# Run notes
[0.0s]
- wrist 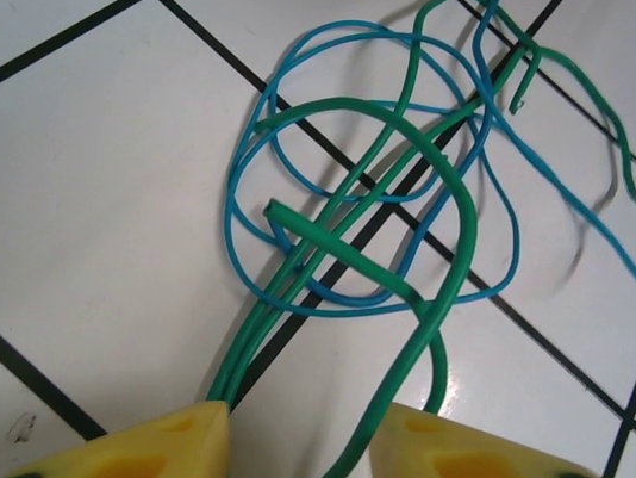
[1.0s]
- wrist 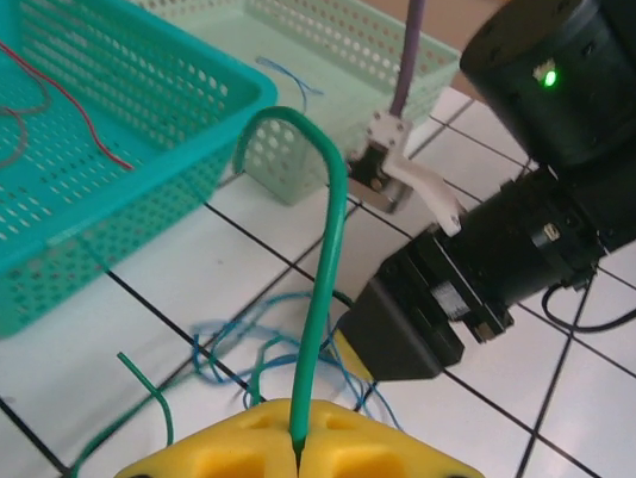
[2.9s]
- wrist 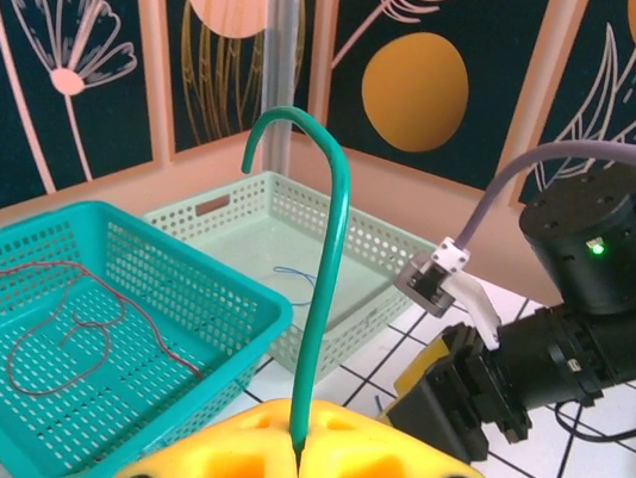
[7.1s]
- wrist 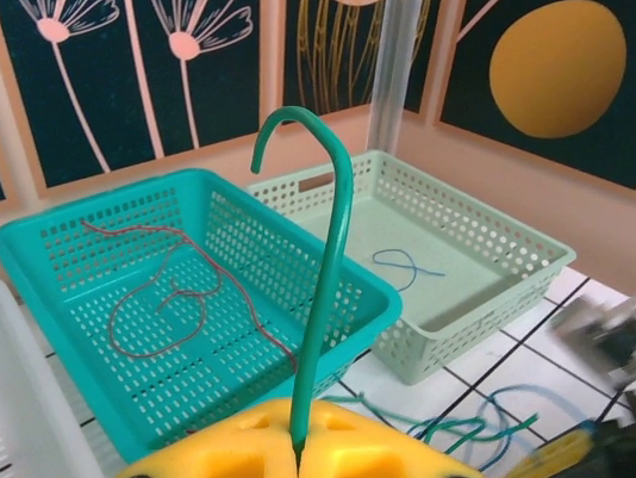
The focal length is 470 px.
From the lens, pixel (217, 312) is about 53.3 centimeters away.
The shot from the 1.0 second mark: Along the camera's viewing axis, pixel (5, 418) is 24.4 centimeters out.
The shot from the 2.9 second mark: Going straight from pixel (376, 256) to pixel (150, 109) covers 39.5 centimeters.
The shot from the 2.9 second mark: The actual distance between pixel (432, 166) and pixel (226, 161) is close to 35.9 centimeters.
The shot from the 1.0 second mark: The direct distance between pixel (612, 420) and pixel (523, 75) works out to 26.6 centimeters.
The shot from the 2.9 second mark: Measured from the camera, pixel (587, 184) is 27.0 centimeters away.
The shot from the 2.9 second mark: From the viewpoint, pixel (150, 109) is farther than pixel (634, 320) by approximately 41.0 centimeters.
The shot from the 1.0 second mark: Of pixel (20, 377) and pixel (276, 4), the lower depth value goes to pixel (20, 377).
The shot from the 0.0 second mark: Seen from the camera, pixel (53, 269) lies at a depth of 10.6 centimeters.
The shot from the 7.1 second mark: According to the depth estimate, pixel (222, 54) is 60.7 centimeters from the camera.
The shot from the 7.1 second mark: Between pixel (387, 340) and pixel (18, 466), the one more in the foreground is pixel (18, 466).
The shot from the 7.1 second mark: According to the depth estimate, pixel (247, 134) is 69.2 centimeters from the camera.
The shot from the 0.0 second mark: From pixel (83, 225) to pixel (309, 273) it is 5.7 centimeters.
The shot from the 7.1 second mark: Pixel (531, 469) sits 26.3 centimeters from the camera.
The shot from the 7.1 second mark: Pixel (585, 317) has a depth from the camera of 23.1 centimeters.
